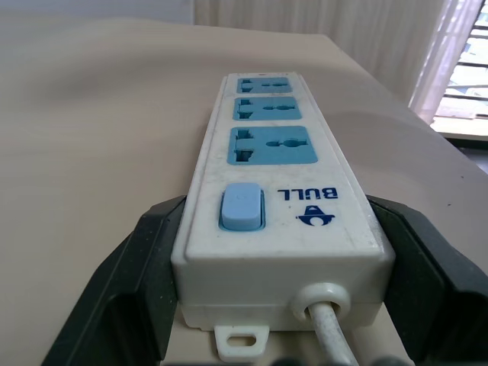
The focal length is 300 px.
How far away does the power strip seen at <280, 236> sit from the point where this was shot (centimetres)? approximately 8.0 centimetres
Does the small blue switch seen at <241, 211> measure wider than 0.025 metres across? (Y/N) N
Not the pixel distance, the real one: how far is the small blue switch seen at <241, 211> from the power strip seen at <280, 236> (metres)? approximately 0.013 metres
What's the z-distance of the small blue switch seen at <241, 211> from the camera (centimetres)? approximately 8.4 centimetres
